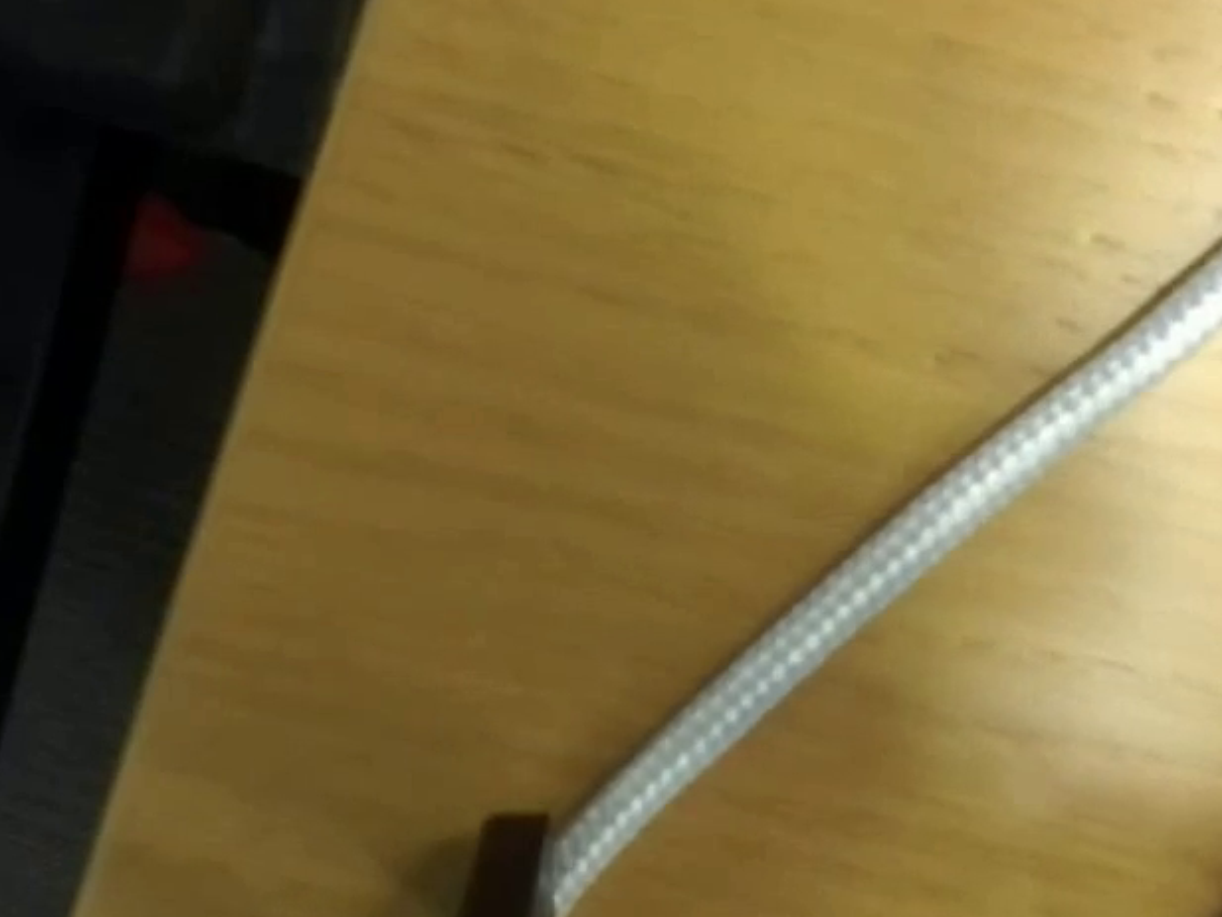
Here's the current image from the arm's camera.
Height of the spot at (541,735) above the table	0.0 inches
